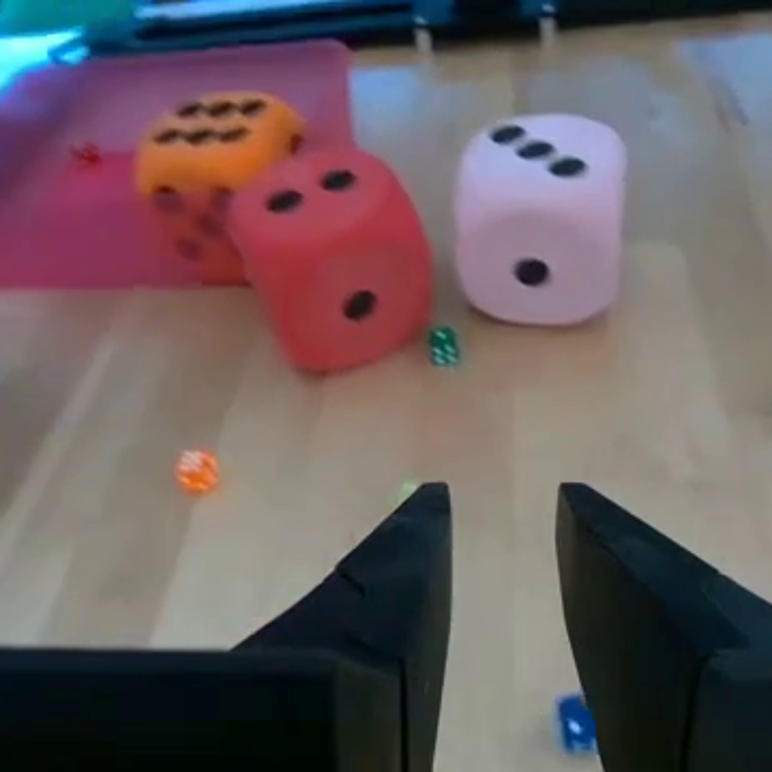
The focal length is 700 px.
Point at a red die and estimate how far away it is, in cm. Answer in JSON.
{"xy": [327, 232], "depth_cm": 32.1}
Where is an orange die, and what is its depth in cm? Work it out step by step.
Location: (232, 131)
Edges: (139, 148), (304, 133)
Size in the image = sqrt((304 - 139)^2 + (148 - 133)^2) = 166 px
Actual size ≈ 10.4 cm
Depth = focal length * actual size / size in the image = 700 * 10.4 / 166 = 43.9 cm
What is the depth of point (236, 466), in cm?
32.6
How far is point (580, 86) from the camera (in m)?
0.55
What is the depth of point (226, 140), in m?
0.41
